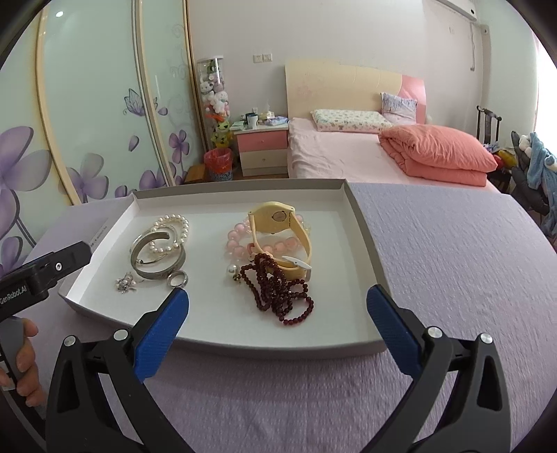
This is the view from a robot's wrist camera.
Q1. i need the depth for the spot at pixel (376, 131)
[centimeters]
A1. 147.8 cm.

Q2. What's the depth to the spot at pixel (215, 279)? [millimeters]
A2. 194 mm.

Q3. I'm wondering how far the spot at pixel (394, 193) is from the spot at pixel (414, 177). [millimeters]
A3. 892 mm.

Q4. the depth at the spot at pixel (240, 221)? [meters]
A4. 0.258 m.

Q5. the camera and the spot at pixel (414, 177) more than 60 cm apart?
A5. Yes.

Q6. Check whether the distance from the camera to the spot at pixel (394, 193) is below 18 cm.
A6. No.

